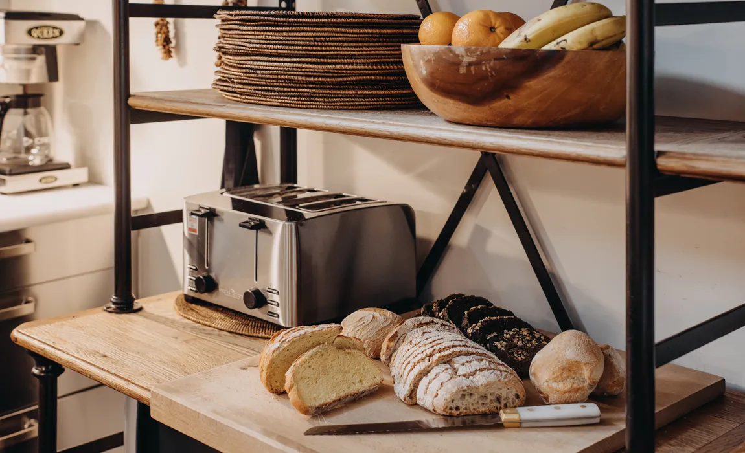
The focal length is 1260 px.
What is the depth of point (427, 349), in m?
1.57
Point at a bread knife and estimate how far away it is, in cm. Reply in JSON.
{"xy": [477, 420], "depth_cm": 150.3}
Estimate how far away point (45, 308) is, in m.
2.34
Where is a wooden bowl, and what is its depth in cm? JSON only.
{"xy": [517, 86], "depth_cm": 143.0}
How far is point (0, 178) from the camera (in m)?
2.43
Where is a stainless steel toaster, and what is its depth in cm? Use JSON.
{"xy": [297, 253], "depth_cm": 178.3}
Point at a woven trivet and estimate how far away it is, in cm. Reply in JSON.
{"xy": [313, 14], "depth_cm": 169.7}
